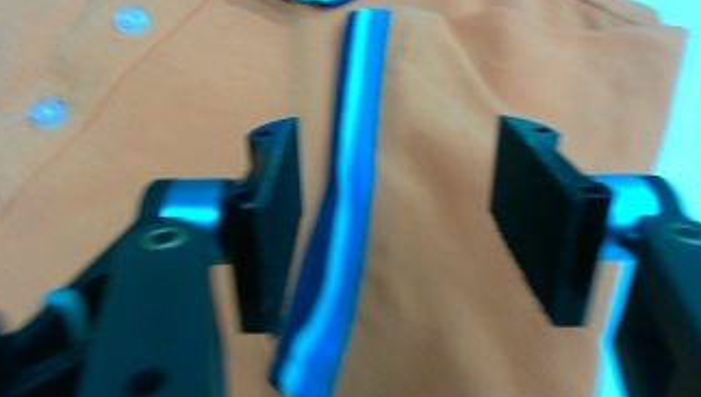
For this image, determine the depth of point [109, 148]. 0.167 m
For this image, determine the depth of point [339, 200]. 0.146 m
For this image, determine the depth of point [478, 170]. 0.140 m
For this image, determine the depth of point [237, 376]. 0.131 m
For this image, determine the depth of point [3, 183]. 0.162 m
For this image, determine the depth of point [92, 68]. 0.181 m
